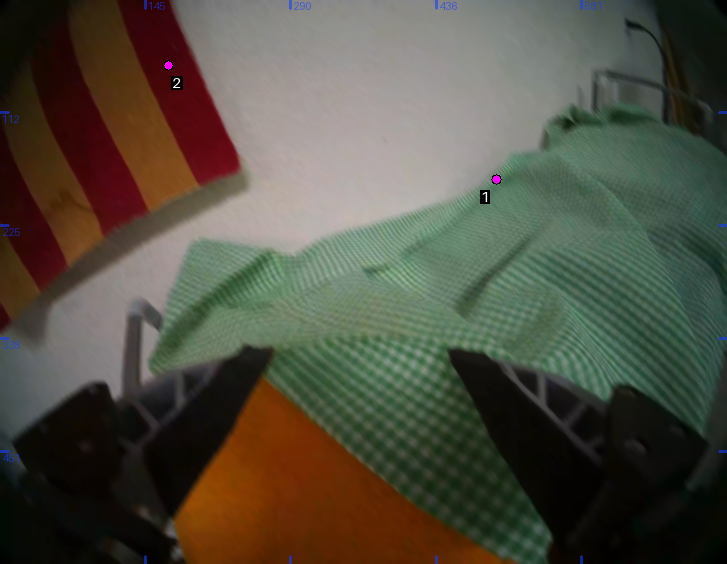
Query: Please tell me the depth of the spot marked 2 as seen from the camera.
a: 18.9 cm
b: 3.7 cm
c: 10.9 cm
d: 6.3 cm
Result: a: 18.9 cm
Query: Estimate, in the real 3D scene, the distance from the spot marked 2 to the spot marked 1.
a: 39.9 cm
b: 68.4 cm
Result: a: 39.9 cm
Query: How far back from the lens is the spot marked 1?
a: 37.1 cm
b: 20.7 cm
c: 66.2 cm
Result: a: 37.1 cm
